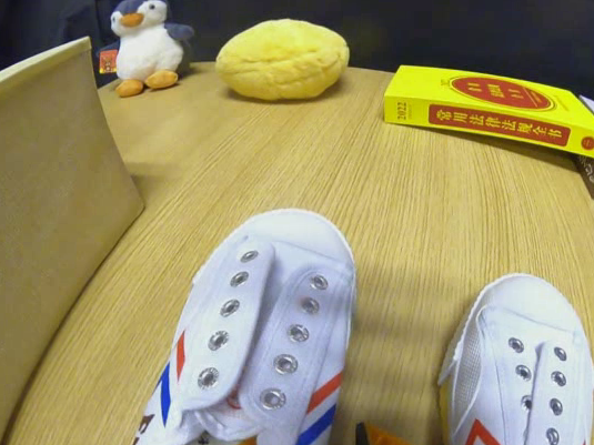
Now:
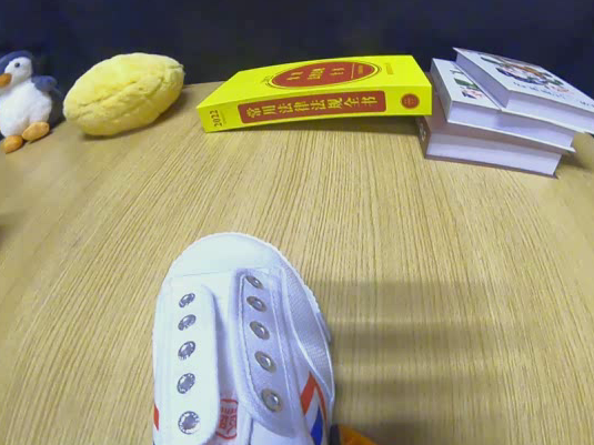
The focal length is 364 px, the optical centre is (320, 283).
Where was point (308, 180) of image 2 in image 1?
[505, 197]
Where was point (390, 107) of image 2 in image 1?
[570, 143]
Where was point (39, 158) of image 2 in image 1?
[170, 108]
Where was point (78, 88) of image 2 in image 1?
[242, 42]
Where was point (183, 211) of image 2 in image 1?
[398, 206]
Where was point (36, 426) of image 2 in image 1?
hidden
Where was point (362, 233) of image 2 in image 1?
[564, 263]
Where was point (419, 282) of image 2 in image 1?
out of view
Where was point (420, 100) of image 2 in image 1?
out of view
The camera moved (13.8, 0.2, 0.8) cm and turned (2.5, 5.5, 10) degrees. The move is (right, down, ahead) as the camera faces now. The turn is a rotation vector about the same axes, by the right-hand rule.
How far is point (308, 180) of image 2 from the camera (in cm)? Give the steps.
Same point in image 1: (505, 197)
Lens distortion: too large to triangulate
Depth by eye ≈ 30.3 cm
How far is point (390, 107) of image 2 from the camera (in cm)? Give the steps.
Same point in image 1: (570, 143)
Lens distortion: too large to triangulate
Depth by eye ≈ 32.7 cm
